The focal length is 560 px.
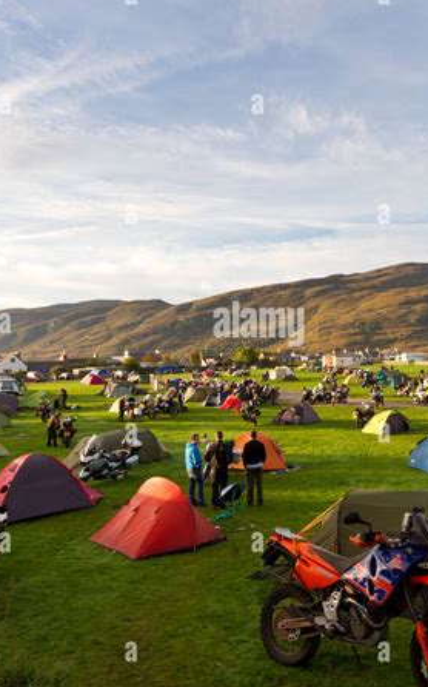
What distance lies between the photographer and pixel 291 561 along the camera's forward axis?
259 inches

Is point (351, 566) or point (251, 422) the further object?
point (251, 422)

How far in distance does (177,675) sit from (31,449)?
19.3m

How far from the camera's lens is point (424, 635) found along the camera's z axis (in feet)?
16.4

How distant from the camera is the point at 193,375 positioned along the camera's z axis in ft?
263

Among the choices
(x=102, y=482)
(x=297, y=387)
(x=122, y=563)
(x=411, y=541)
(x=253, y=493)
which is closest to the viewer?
(x=411, y=541)

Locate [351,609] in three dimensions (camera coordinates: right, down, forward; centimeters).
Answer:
(140, 272, 553)

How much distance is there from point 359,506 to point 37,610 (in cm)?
482

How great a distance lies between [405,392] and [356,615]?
4128cm

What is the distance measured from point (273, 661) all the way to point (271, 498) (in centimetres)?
799

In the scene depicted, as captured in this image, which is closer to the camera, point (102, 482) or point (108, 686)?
point (108, 686)

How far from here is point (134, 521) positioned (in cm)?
1047

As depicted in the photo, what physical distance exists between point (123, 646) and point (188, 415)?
101 feet

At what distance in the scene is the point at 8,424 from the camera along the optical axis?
32350 mm

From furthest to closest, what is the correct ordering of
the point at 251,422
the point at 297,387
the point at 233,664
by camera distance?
the point at 297,387 > the point at 251,422 > the point at 233,664

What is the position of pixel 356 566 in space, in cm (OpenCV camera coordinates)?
(144, 226, 550)

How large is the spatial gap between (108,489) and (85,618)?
8268mm

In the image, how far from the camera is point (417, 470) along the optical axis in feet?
54.7

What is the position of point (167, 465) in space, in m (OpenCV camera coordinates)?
(-1.56, 4.24, 19.18)

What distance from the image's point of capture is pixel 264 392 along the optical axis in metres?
40.4

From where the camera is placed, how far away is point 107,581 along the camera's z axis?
902cm

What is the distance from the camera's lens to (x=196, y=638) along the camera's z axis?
6.98 meters

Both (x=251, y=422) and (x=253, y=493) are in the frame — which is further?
(x=251, y=422)
